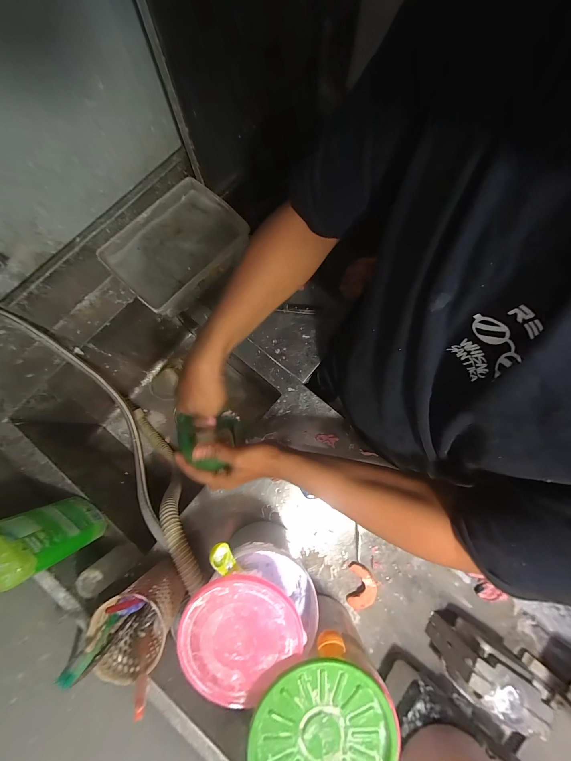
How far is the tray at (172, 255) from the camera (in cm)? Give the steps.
Edge pixels: (130, 290), (226, 203)
Real span ≈ 28.7 cm
Span in the image = √((226 − 130)² + (290 − 203)²) = 130 px
Focal length ≈ 270 px
Depth = focal length × real span ÷ span in the image = 270 × 28.7 ÷ 130 = 59.6 cm
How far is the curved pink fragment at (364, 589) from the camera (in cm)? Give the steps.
Edge pixels: (360, 562), (357, 611)
Real span ≈ 9.1 cm
Span in the image = √((360 − 357)² + (611 − 562)²) = 49 px
Depth = focal length × real span ÷ span in the image = 270 × 9.1 ÷ 49 = 50.1 cm
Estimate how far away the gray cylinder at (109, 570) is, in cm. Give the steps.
Edge pixels: (77, 594), (136, 547)
Real span ≈ 12.8 cm
Span in the image = √((136 − 77)² + (594 − 547)²) = 75 px
Depth = focal length × real span ÷ span in the image = 270 × 12.8 ÷ 75 = 46.1 cm
